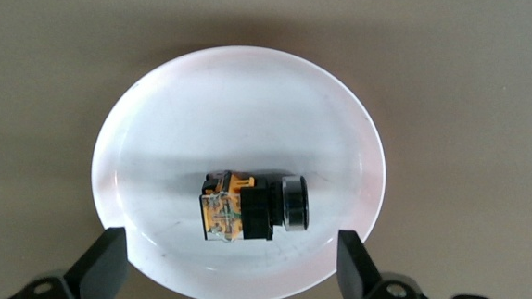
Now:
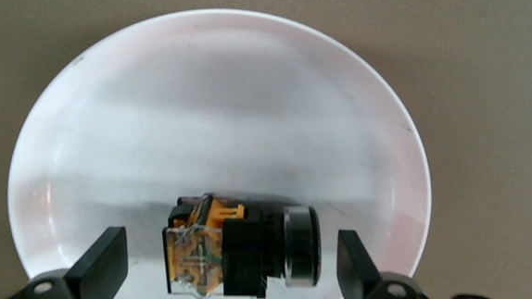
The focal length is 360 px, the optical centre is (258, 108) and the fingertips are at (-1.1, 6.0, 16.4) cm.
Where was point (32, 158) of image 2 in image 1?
[105, 153]
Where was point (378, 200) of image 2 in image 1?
[350, 168]
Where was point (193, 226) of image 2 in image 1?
[219, 193]
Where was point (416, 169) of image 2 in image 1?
[375, 147]
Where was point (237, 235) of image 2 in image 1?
[250, 198]
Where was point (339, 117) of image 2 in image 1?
[318, 111]
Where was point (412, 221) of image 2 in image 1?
[373, 183]
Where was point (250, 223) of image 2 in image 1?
[259, 189]
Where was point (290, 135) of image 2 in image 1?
[284, 125]
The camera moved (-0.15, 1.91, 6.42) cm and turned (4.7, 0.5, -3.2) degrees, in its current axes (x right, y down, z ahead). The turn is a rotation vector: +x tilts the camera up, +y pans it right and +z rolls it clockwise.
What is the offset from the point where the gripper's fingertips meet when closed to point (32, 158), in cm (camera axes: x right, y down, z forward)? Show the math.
Match in image 1: (105, 153)
Lens distortion: small
Without the rotation = (105, 153) rotated by (-4.7, -0.5, 3.2) degrees = (96, 175)
Shift in x = 96 - 32 = 64 px
Pixels from centre = 96 - 258 = -162 px
Depth = (focal length × move right - pixels from centre × move ahead) / shift = (360 × (-0.15) - (-162) × 6.42) / 64 = (-54 - (-1040.04)) / 64 = 986.04 / 64 = 15.4 cm
Right of the camera = (x - centre x) × depth / focal length = (32 - 258) × 15.4 / 360 = -9.7 cm
Down from the camera = (y - centre y) × depth / focal length = (158 - 108) × 15.4 / 360 = 2.1 cm
Offset = (right, down, depth) - fingertips = (-9.7, 2.1, 15.4) - (-1.1, 6.0, 16.4) = (-8.6, -3.9, -1.0) cm
Between the fingers? no
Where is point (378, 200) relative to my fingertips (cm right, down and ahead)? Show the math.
Match in image 1: (350, 168)
Lens distortion: small
Without the rotation = (350, 168) rotated by (-4.7, -0.5, 3.2) degrees = (344, 204)
Shift in x = 344 - 378 = -34 px
Pixels from centre = 344 - 258 = 86 px
Depth = (focal length × move right - pixels from centre × move ahead) / shift = (360 × (-0.15) - 86 × 6.42) / (-34) = (-54 - 552.12) / (-34) = -606.12 / (-34) = 17.8 cm
Right of the camera = (x - centre x) × depth / focal length = (378 - 258) × 17.8 / 360 = 5.9 cm
Down from the camera = (y - centre y) × depth / focal length = (200 - 108) × 17.8 / 360 = 4.5 cm
Offset = (right, down, depth) - fingertips = (5.9, 4.5, 17.8) - (-1.1, 6.0, 16.4) = (7.0, -1.5, 1.4) cm
Between the fingers? no
